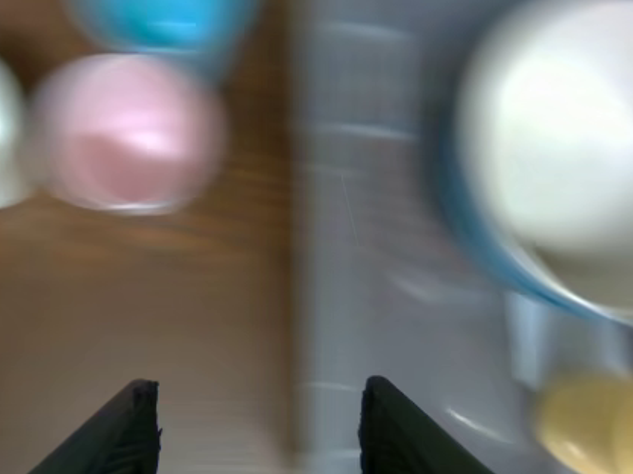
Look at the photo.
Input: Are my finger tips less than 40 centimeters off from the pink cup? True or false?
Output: True.
